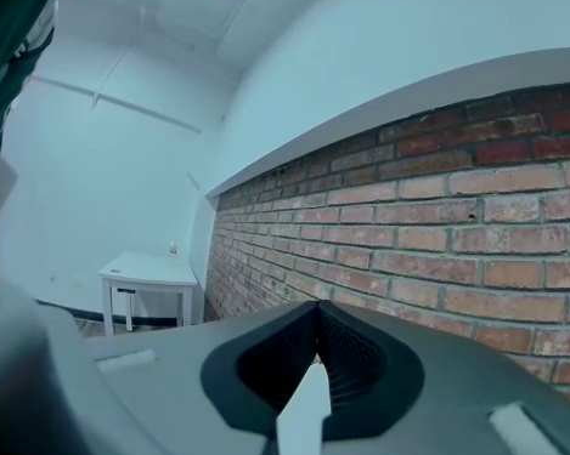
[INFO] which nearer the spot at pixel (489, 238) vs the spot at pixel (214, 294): The spot at pixel (489, 238)
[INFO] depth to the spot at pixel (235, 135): 1.26 metres
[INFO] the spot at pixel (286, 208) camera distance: 0.79 metres
